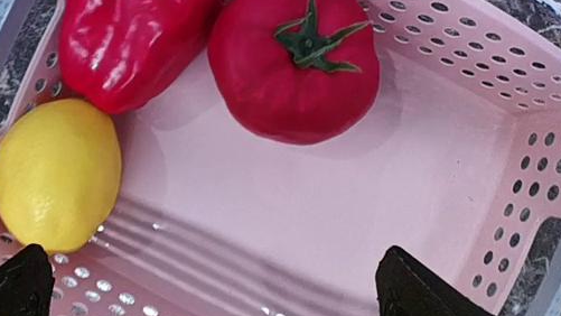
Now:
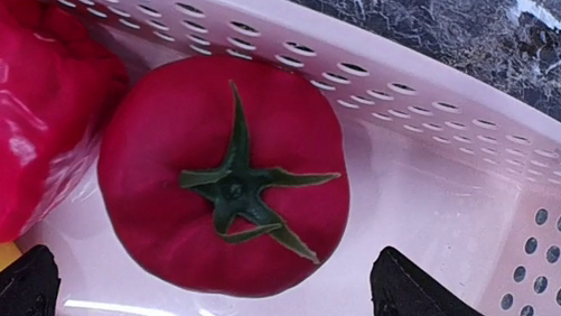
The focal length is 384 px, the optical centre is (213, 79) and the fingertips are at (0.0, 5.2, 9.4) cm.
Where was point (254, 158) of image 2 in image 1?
[319, 30]
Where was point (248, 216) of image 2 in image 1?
[315, 62]
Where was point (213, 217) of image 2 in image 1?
[293, 61]
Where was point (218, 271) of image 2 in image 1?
[294, 105]
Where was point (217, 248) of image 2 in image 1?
[295, 85]
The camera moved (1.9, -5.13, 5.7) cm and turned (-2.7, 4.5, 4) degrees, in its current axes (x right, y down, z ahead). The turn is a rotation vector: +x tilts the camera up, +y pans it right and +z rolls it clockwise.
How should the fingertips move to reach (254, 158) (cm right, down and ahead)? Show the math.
Match in image 1: (319, 30)
Lens distortion: small
Without the rotation = (319, 30) rotated by (2.7, -4.5, -4) degrees = (284, 6)
Parallax in y = 6 - 158 = -152 px
Pixels from centre = 6 - 79 = -73 px
Depth = (focal length * move down - pixels from centre * move ahead) / parallax = (384 * (-5.13) - (-73) * 5.7) / (-152) = (-1969.92 - (-416.1)) / (-152) = -1553.82 / (-152) = 10.2 cm
Right of the camera = (x - centre x) * depth / focal length = (254 - 213) * 10.2 / 384 = 1.1 cm
Down from the camera = (y - centre y) * depth / focal length = (158 - 79) * 10.2 / 384 = 2.1 cm
Offset = (right, down, depth) - fingertips = (1.1, 2.1, 10.2) - (0.0, 5.2, 9.4) = (1.1, -3.1, 0.8) cm
Would closing now pinch that exact spot? no
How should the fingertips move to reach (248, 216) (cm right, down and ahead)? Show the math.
Match in image 1: (315, 62)
Lens distortion: small
Without the rotation = (315, 62) rotated by (2.7, -4.5, -4) degrees = (282, 38)
Parallax in y = 38 - 216 = -178 px
Pixels from centre = 38 - 79 = -41 px
Depth = (focal length * move down - pixels from centre * move ahead) / parallax = (384 * (-5.13) - (-41) * 5.7) / (-178) = (-1969.92 - (-233.7)) / (-178) = -1736.22 / (-178) = 9.8 cm
Right of the camera: about 0.9 cm
Down from the camera: about 3.7 cm
Offset = (right, down, depth) - fingertips = (0.9, 3.7, 9.8) - (0.0, 5.2, 9.4) = (0.9, -1.5, 0.4) cm
Would closing now pinch that exact spot? maybe
